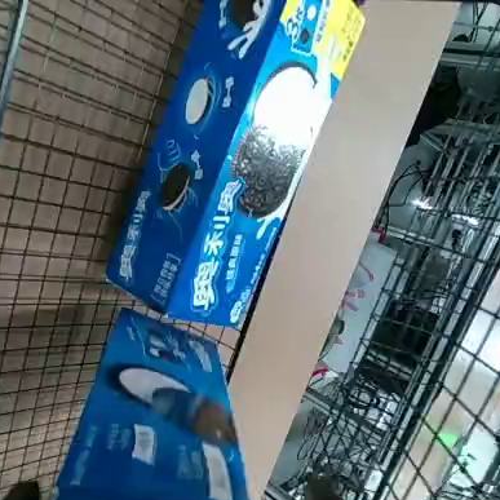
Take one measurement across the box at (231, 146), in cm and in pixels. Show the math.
Real span ≈ 7.5 cm
Edge pixels: (163, 119), (300, 174)
Apparent span = sqrt((300 - 163)^2 + (174 - 119)^2) = 148 px
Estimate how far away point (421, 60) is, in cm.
43.8
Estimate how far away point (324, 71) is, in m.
0.24
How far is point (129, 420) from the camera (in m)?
0.15
